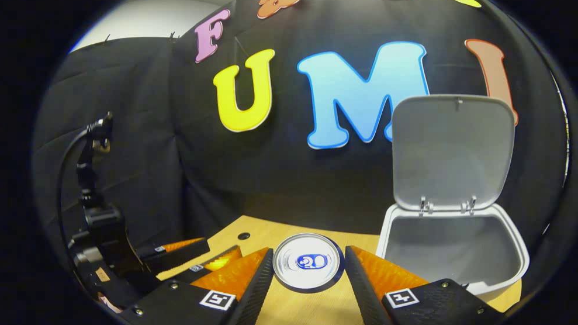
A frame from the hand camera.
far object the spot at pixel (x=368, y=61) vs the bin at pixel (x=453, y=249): the spot at pixel (x=368, y=61)
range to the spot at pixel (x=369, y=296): 6.6 centimetres
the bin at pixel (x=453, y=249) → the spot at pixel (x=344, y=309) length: 28.5 centimetres
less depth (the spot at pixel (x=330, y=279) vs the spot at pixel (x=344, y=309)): the spot at pixel (x=330, y=279)
